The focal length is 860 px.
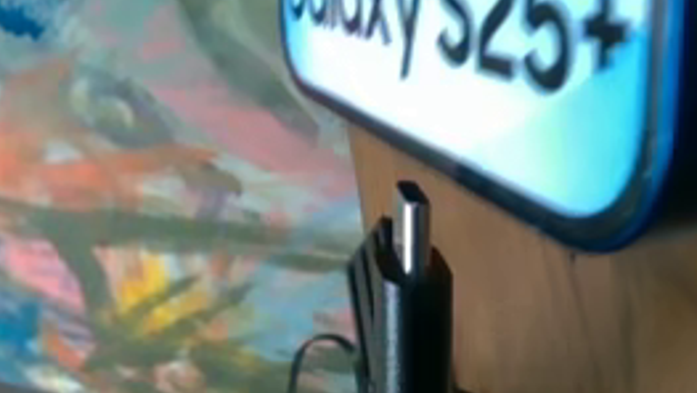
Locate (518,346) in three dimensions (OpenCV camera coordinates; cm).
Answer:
(9.0, 7.9, 45.2)

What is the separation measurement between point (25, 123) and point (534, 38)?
101.8 centimetres

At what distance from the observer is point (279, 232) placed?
121.0cm

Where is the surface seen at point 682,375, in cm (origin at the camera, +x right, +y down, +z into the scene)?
(13.6, 7.3, 34.6)

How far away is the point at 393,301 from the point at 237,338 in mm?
1363

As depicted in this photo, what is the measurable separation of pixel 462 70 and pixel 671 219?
2.3cm

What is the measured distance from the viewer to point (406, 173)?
60.6 cm

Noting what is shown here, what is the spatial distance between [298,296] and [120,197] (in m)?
0.34

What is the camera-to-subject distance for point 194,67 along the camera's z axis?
3.147ft

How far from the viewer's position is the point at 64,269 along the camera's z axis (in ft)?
4.00

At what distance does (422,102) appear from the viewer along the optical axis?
0.07 metres

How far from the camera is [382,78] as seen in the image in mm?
79

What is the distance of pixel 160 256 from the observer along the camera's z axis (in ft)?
4.01

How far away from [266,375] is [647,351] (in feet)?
3.97

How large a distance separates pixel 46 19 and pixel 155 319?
1.914ft

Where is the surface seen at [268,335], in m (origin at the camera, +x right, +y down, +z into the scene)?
(-0.127, 0.226, 1.418)

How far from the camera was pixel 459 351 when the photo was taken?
504mm

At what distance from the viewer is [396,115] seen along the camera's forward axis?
0.252ft
